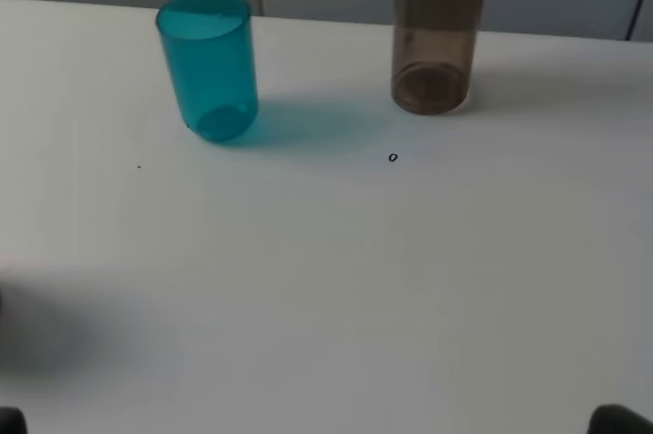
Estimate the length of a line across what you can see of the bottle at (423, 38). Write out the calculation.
True size ≈ 5.8 cm
Endpoints: (394, 37), (475, 41)
Size in pixels = √((475 - 394)² + (41 - 37)²) = 81 px
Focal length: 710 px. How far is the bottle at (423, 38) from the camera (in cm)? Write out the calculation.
Distance = focal length · true size / size in pixels = 710 · 5.8 / 81 = 50.8 cm
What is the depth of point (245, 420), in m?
0.408
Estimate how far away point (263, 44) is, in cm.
64.1
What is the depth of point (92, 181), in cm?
55.0
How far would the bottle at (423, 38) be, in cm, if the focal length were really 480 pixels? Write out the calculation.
Distance = focal length · true size / size in pixels = 480 · 5.8 / 81 = 34.4 cm
